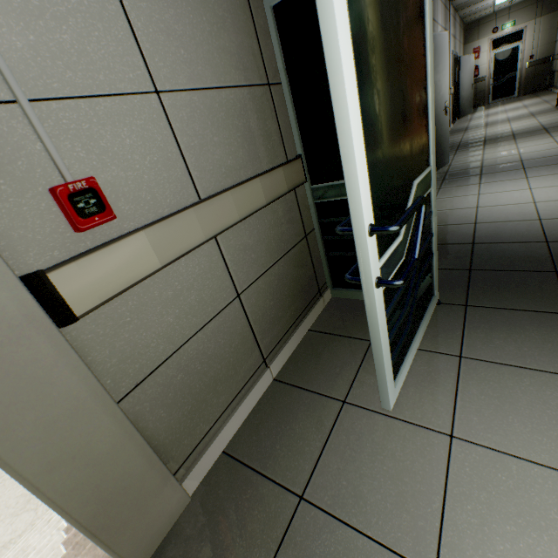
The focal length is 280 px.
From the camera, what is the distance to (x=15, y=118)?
2.57 ft

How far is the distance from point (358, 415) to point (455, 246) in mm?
2017

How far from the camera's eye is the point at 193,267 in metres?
1.29

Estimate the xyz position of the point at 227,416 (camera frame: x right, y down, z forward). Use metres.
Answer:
(-0.28, 0.75, 1.52)

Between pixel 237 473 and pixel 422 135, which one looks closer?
pixel 237 473

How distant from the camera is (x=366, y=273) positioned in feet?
3.48

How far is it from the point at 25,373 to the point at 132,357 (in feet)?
1.07

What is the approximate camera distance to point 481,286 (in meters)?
2.04

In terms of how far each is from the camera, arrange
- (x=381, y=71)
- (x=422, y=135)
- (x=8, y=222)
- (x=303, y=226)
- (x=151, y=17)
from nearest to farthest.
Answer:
(x=8, y=222), (x=381, y=71), (x=151, y=17), (x=422, y=135), (x=303, y=226)

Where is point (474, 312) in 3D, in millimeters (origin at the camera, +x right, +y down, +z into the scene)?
(1289, 221, 1837)

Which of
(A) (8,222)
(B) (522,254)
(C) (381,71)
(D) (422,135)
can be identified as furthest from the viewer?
(B) (522,254)

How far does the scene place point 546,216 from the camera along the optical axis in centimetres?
266

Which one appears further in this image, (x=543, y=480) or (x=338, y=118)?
(x=543, y=480)

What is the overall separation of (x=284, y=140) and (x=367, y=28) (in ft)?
3.19

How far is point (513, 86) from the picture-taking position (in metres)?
12.2

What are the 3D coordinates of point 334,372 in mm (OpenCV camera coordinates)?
(341, 577, 1719)

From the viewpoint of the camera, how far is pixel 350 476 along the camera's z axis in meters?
1.20

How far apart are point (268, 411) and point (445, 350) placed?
110 centimetres

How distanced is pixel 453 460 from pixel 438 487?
0.13 m

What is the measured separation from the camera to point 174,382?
124cm

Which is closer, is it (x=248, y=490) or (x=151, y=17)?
(x=151, y=17)

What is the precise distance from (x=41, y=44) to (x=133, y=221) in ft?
1.80

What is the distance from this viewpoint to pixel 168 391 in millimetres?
1215
